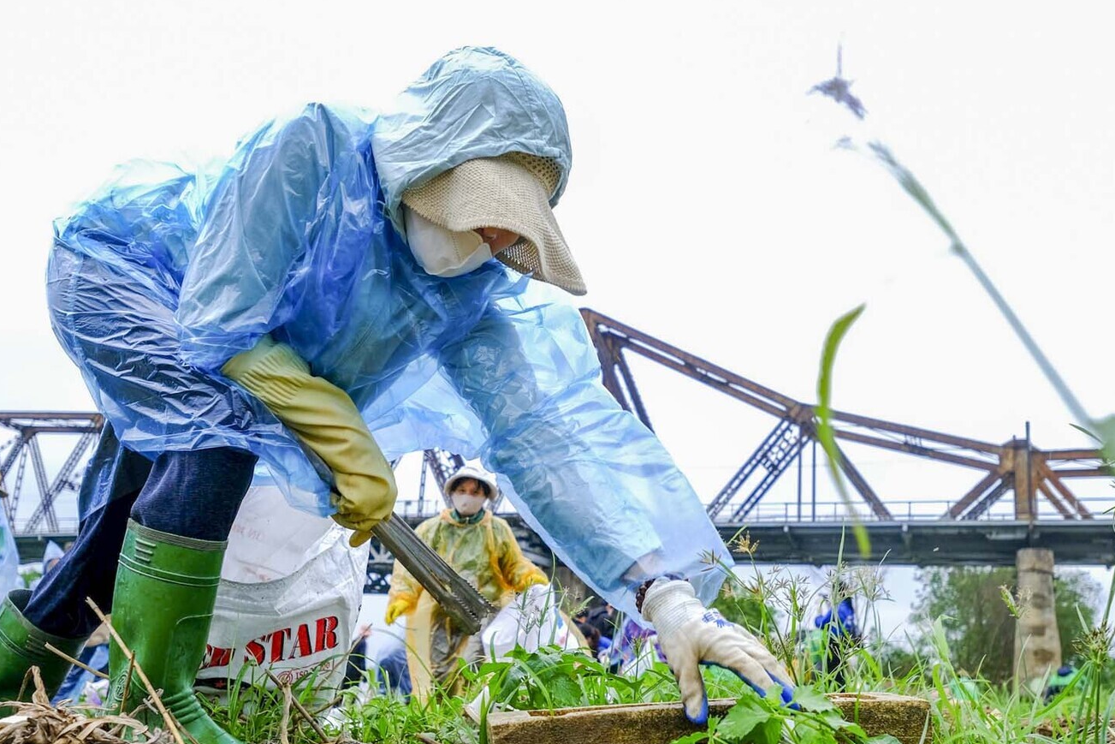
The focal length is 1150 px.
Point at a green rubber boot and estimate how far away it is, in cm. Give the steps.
Position in the image: (167, 628)
Opposite edges: (154, 530), (188, 738)
Size in the image = √((188 − 154)² + (738 − 530)²) = 211 px
True size ≈ 27.9 cm
Depth = focal length × true size ÷ size in the image = 1150 × 27.9 ÷ 211 = 152.1 cm
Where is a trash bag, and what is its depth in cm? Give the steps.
Position in the image: (283, 598)
Opposite edges: (274, 679), (295, 508)
Size in the image = √((295 − 274)² + (679 − 508)²) = 172 px
True size ≈ 29.2 cm
Depth = focal length × true size ÷ size in the image = 1150 × 29.2 ÷ 172 = 195.2 cm
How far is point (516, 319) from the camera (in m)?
1.78
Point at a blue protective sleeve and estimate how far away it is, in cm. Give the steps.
Position in the image: (578, 453)
Opposite edges: (486, 314), (709, 600)
Size in the image = √((709 − 486)² + (600 − 314)²) = 363 px
True size ≈ 52.0 cm
Depth = focal length × true size ÷ size in the image = 1150 × 52.0 ÷ 363 = 164.7 cm
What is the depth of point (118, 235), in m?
1.76
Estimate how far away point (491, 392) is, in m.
1.71
